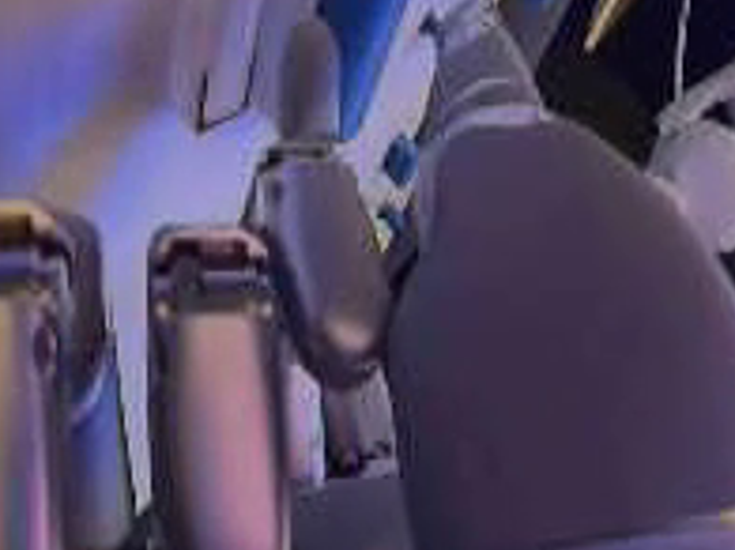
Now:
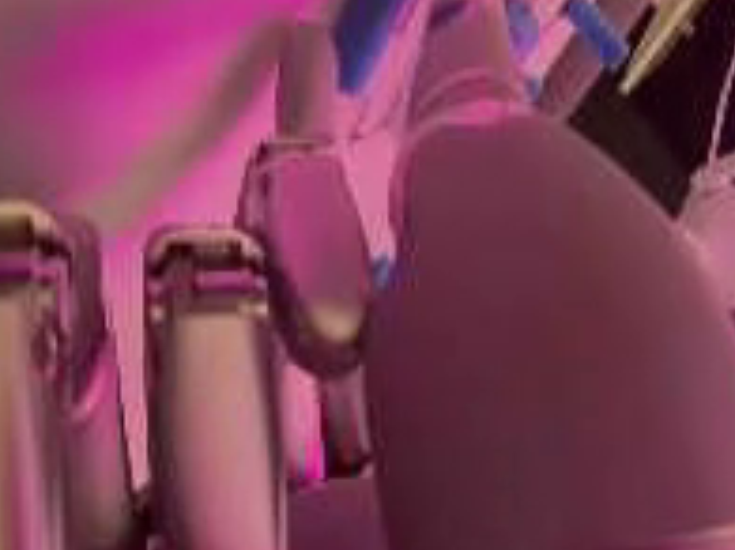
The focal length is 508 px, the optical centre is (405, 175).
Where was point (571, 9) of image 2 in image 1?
out of view
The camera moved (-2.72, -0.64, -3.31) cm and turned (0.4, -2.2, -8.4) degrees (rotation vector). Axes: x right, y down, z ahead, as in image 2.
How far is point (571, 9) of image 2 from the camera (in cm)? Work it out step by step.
In image 1: out of view, so can't triangulate
Depth: about 26.7 cm
